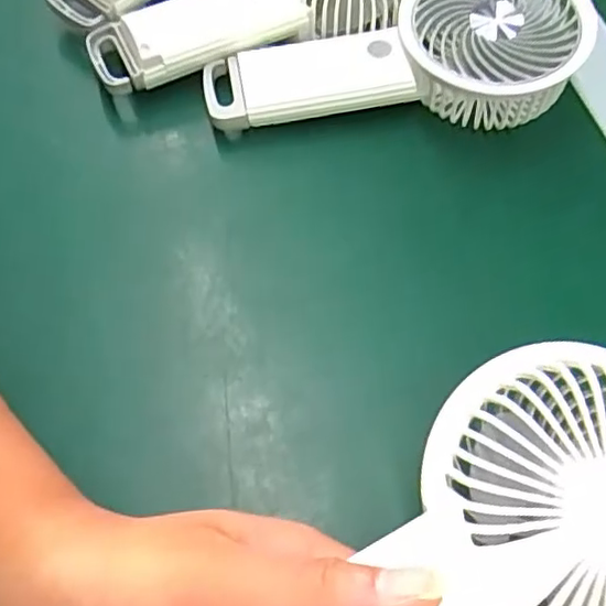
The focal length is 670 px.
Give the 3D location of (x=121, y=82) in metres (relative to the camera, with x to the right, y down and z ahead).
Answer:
(-0.086, -0.105, 0.319)

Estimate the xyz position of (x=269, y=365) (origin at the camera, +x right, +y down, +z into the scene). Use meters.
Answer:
(-0.014, 0.026, 0.278)

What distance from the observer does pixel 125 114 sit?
0.34 meters

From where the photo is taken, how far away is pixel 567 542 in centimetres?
17.6

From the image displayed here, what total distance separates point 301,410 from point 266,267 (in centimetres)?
6.6

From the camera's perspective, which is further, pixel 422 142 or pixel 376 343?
pixel 422 142

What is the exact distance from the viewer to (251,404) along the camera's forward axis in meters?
0.27

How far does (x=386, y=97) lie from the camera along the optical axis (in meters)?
0.33

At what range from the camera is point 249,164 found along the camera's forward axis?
0.33 m

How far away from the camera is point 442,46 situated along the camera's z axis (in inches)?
12.70

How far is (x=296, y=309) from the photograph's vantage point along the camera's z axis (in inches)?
11.35

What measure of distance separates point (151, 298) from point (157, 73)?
0.359ft

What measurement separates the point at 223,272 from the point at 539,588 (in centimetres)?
17.8

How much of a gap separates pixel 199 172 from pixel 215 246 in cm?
4.2

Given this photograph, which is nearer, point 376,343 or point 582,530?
point 582,530

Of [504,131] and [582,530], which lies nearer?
[582,530]

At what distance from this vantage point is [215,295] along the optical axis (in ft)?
0.96

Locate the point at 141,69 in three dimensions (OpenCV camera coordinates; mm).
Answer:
(-76, -109, 314)

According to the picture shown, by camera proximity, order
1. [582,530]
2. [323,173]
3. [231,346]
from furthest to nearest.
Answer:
[323,173] → [231,346] → [582,530]

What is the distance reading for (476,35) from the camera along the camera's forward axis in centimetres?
31.8

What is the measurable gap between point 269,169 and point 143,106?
7.3 centimetres

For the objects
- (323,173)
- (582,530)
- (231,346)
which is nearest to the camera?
(582,530)

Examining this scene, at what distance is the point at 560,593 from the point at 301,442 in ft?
0.38
